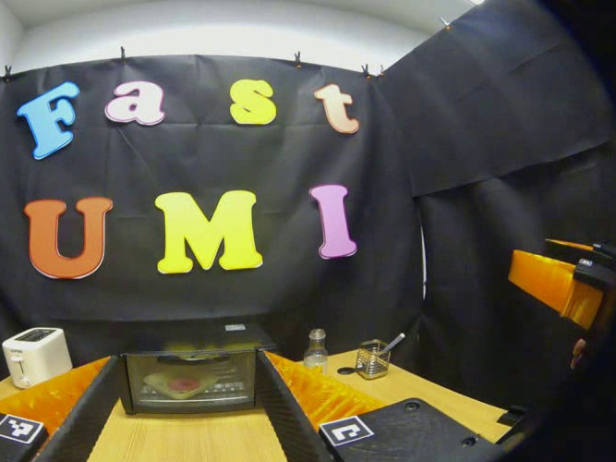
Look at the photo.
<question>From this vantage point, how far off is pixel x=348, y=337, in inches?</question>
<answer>39.1 inches</answer>
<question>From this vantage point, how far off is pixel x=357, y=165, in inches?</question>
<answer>43.2 inches</answer>
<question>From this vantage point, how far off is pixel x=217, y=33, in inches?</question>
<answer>43.2 inches</answer>
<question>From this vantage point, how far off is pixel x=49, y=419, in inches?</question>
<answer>2.0 inches</answer>
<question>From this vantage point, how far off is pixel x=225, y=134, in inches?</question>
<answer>38.5 inches</answer>
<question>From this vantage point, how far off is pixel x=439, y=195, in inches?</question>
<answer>43.1 inches</answer>
